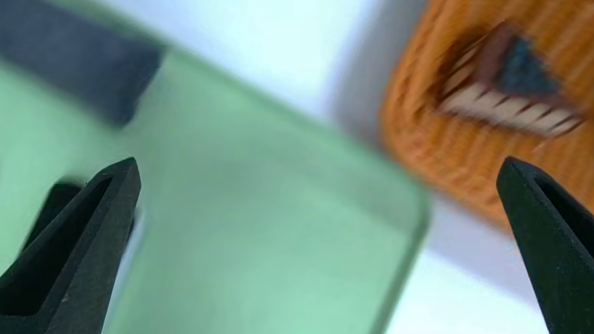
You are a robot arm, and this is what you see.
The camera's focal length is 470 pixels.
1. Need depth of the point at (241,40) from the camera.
369 millimetres
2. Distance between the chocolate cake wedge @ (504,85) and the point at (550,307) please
263 millimetres
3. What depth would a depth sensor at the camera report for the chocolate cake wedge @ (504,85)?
327 millimetres
